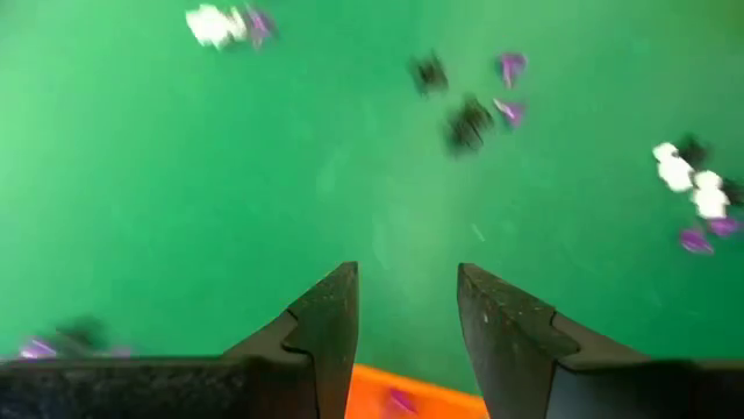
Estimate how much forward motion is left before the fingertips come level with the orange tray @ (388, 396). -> 0.092 meters
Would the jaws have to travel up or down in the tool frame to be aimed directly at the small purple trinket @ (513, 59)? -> up
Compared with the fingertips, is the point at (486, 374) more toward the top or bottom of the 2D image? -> bottom
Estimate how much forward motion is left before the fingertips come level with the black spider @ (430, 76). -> 0.209 meters
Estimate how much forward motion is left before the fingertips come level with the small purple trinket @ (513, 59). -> 0.225 meters
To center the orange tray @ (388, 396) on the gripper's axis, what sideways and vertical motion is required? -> 0.002 meters to the left and 0.140 meters down
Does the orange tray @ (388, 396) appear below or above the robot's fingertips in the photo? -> below
